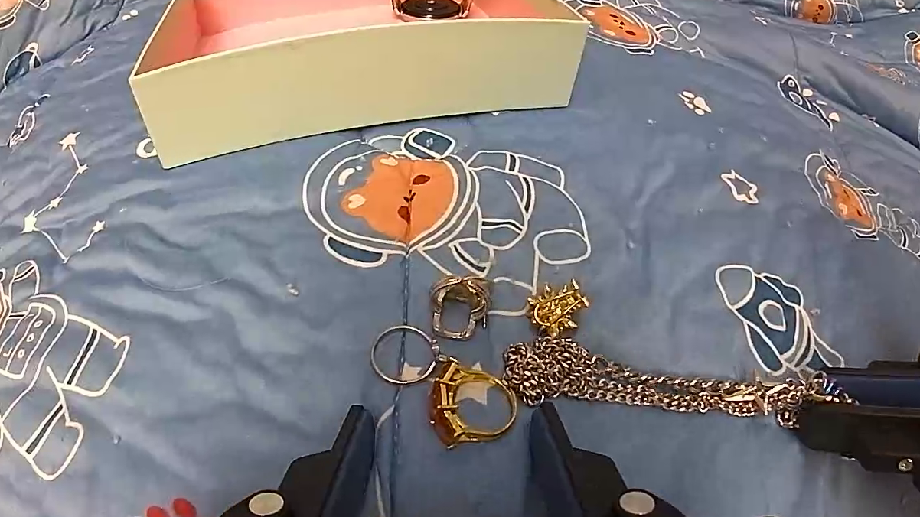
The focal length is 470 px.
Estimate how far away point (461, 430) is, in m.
0.119
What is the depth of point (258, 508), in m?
0.074
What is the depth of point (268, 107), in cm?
17.0
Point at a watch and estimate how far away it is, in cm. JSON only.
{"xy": [428, 4], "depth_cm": 26.4}
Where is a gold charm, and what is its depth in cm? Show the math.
Position in the image: (556, 308)
Endpoints: (543, 286), (573, 330)
Apparent span = √((573 − 543)² + (330 − 286)²) = 53 px
True span ≈ 1.7 cm
Depth = focal length × true span ÷ apparent span = 470 × 1.7 ÷ 53 = 15.1 cm
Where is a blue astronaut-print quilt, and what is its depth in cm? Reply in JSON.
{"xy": [83, 336], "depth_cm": 12.1}
